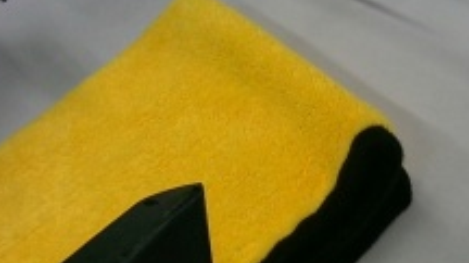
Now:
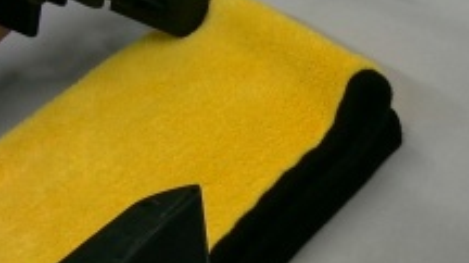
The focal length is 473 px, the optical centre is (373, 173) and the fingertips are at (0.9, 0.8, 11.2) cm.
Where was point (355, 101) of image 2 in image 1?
[360, 160]
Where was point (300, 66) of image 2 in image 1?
[300, 109]
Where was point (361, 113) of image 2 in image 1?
[367, 175]
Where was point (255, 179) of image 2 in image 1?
[245, 243]
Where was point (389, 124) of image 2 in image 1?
[398, 187]
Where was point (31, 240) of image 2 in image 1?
out of view
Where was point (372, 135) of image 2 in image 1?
[378, 203]
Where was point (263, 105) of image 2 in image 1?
[257, 151]
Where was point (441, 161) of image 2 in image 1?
[453, 229]
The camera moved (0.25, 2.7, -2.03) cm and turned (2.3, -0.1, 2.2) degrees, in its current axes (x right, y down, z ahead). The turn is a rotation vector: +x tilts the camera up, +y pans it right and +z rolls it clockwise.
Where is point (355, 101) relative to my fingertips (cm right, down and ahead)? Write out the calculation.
Match in image 1: (360, 160)
Lens distortion: small
Corrected for the turn = (360, 160) rotated by (-2.3, 0.1, -2.2) degrees = (361, 179)
Parallax in y = 179 - 101 = 78 px
Pixels from centre = 179 - 173 = 6 px
Depth = (focal length * move down - pixels from centre * move ahead) / parallax = (473 * 2.7 - 6 * (-2.03)) / 78 = (1277.1 - (-12.18)) / 78 = 1289.28 / 78 = 16.5 cm
Right of the camera = (x - centre x) * depth / focal length = (355 - 373) * 16.5 / 473 = -0.6 cm
Down from the camera = (y - centre y) * depth / focal length = (101 - 173) * 16.5 / 473 = -2.5 cm
Offset = (right, down, depth) - fingertips = (-0.6, -2.5, 16.5) - (0.9, 0.8, 11.2) = (-1.5, -3.3, 5.3) cm
Would the fingertips close on that exact spot? no
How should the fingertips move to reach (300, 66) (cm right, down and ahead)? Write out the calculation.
Match in image 1: (300, 109)
Lens distortion: small
Corrected for the turn = (300, 109) rotated by (-2.3, 0.1, -2.2) degrees = (299, 131)
Parallax in y = 131 - 66 = 65 px
Pixels from centre = 131 - 173 = -42 px
Depth = (focal length * move down - pixels from centre * move ahead) / parallax = (473 * 2.7 - (-42) * (-2.03)) / 65 = (1277.1 - 85.26) / 65 = 1191.84 / 65 = 18.3 cm
Right of the camera = (x - centre x) * depth / focal length = (300 - 373) * 18.3 / 473 = -2.8 cm
Down from the camera = (y - centre y) * depth / focal length = (66 - 173) * 18.3 / 473 = -4.1 cm
Offset = (right, down, depth) - fingertips = (-2.8, -4.1, 18.3) - (0.9, 0.8, 11.2) = (-3.7, -4.9, 7.1) cm
Would the fingertips close on that exact spot? no
